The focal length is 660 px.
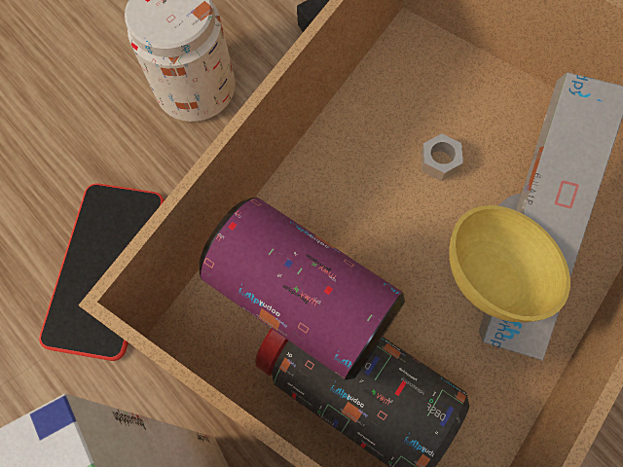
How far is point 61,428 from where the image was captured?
212 mm

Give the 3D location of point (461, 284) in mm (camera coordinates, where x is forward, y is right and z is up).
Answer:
(420, 96, -33)

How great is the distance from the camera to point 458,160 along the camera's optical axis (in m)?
0.550

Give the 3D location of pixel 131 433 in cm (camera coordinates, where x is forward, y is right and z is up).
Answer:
(27.2, -7.4, -8.3)

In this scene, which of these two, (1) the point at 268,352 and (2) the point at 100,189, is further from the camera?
(2) the point at 100,189

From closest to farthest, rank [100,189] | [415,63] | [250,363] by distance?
[250,363] < [100,189] < [415,63]

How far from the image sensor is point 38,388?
514 mm

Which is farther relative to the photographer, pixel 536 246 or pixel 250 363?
pixel 250 363

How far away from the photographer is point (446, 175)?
0.555 meters

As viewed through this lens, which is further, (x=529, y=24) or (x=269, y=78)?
(x=529, y=24)

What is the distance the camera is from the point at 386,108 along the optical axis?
58.8cm

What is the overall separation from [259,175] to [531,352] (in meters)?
0.251

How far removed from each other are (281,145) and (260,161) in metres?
0.032

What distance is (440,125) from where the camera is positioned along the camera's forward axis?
1.905 ft

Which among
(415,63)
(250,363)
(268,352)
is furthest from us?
(415,63)

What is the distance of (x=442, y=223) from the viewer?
54.9cm

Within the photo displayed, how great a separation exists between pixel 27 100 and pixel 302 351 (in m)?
0.361

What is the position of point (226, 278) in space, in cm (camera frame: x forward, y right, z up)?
(40.8, -5.3, -2.8)

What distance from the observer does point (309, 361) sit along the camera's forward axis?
443 millimetres

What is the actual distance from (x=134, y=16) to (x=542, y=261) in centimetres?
35.0

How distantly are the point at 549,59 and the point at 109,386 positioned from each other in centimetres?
45.4

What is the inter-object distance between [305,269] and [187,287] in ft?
0.564

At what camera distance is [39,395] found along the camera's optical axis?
0.513 meters
